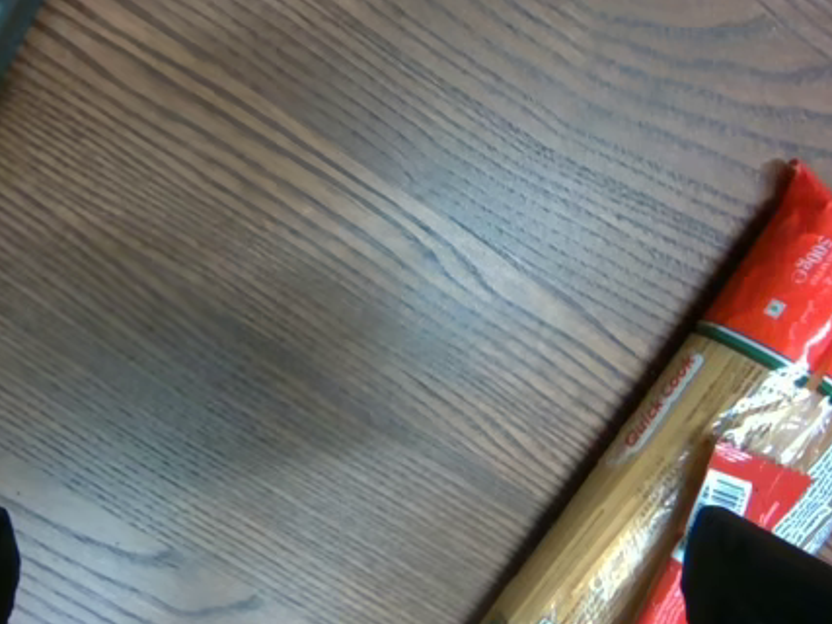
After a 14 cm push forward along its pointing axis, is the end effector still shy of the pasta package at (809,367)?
No.
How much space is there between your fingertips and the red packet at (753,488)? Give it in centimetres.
17.8 cm.
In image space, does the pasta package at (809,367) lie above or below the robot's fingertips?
Above.
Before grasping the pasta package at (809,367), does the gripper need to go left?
No.
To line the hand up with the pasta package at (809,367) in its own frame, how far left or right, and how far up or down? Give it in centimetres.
Right 15.7 cm; down 3.5 cm.
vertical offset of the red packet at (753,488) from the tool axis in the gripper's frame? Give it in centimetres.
Down 6.9 cm.
